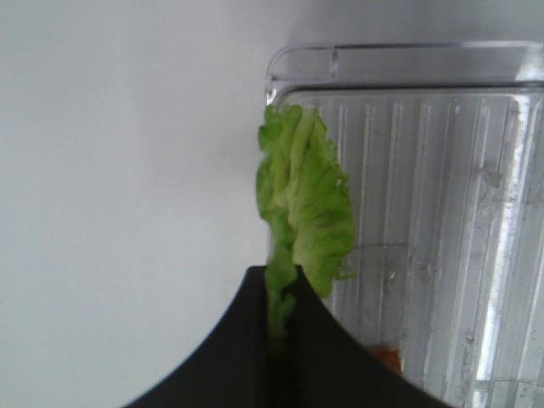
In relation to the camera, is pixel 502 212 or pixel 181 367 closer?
pixel 181 367

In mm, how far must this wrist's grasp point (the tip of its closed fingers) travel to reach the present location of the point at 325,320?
36

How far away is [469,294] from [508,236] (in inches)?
1.26

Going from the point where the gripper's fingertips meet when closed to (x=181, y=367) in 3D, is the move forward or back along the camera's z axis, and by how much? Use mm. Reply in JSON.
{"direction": "back", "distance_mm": 49}

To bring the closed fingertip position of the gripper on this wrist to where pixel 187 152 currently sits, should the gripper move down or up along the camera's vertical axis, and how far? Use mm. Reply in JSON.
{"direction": "up", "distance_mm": 46}

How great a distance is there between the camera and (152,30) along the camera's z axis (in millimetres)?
172

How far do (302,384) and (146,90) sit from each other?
146 millimetres

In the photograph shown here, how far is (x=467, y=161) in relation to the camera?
17.9cm

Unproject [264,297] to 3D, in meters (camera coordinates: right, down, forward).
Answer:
(-0.001, 0.026, 0.097)

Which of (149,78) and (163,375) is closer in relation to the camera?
(149,78)

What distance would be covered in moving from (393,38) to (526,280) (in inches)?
4.89

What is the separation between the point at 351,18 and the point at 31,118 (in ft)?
0.466

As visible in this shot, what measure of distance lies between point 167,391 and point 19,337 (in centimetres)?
19.5

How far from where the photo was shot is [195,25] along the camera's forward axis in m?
0.170

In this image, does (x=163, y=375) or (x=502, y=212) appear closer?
(x=502, y=212)

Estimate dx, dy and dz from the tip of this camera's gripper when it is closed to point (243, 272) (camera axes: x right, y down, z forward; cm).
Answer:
(-1.3, 1.0, 7.8)

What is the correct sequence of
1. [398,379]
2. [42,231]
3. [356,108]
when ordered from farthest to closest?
[42,231] > [356,108] > [398,379]

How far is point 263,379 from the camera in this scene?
67mm

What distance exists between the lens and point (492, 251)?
0.620 feet

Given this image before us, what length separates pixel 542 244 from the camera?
7.35 inches

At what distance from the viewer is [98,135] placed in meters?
0.185

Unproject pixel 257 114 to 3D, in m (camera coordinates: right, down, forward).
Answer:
(-0.006, -0.030, 0.179)

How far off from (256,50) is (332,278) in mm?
105

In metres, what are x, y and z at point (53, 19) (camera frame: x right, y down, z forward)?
(-0.089, -0.068, 0.173)

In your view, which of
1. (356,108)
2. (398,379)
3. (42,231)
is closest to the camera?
(398,379)

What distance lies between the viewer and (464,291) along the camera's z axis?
0.195 metres

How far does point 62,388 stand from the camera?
8.77 inches
